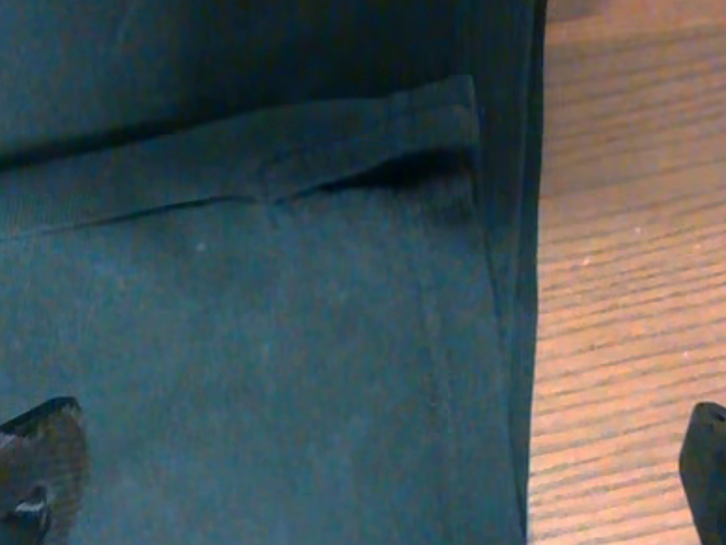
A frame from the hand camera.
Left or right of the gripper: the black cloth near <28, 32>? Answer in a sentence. To center on the black cloth near <28, 32>, the arm must translate left.
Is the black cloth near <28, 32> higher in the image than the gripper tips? Yes.
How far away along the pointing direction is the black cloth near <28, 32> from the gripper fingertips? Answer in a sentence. The approach-axis offset between the TCP and the black cloth near <28, 32> is 72 millimetres.
